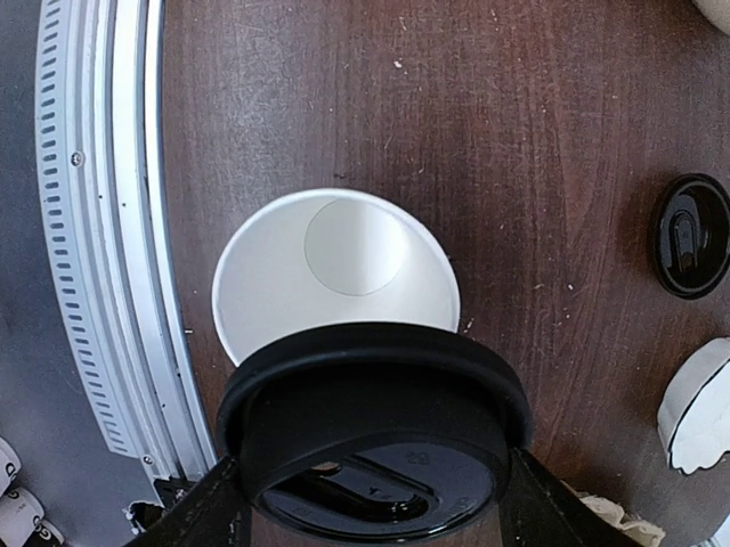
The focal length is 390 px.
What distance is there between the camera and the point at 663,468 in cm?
29.5

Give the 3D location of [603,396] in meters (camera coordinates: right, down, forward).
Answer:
(0.191, 0.103, 0.266)

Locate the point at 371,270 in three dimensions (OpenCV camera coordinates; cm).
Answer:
(0.0, 0.0, 24.2)

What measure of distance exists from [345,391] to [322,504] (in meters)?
0.040

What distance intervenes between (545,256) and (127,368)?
32.8 cm

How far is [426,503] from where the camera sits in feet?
0.293

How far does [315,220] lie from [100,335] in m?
0.209

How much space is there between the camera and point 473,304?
0.808ft

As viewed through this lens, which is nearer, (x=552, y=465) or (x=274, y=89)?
(x=274, y=89)

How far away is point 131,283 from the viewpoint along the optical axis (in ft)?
0.820

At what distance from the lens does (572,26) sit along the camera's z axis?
19.0cm

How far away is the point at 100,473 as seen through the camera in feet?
1.040

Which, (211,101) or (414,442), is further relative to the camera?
(211,101)

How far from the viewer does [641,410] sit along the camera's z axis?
271 millimetres

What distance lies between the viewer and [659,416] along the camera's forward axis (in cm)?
26.1

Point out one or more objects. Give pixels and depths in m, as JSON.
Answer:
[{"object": "round black plastic lid", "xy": [375, 388], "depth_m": 0.075}, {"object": "small white tapered paper cup", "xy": [342, 278], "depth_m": 0.244}]

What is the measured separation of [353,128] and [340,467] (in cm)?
18.6
